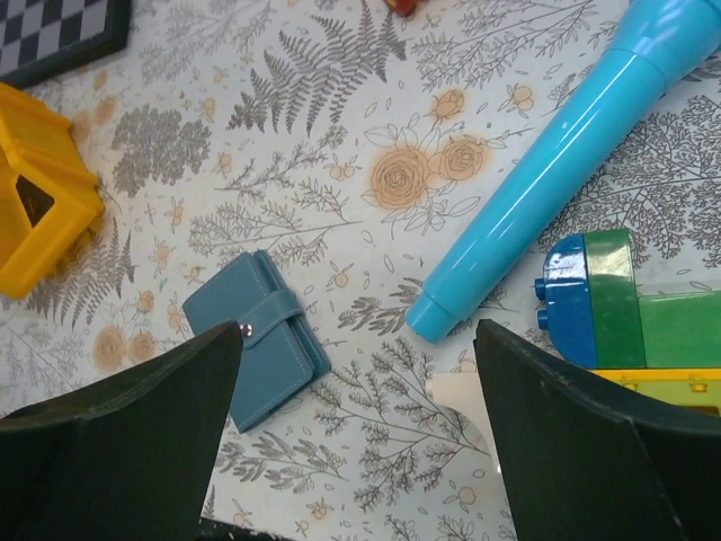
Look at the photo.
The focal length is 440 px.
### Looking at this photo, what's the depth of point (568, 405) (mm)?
85 millimeters, roughly.

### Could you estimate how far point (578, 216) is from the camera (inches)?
Depth: 9.4 inches.

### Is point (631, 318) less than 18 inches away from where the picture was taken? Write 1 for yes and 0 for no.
1

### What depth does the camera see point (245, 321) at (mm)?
About 296 millimeters from the camera.

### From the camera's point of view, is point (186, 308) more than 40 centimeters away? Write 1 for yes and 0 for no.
0

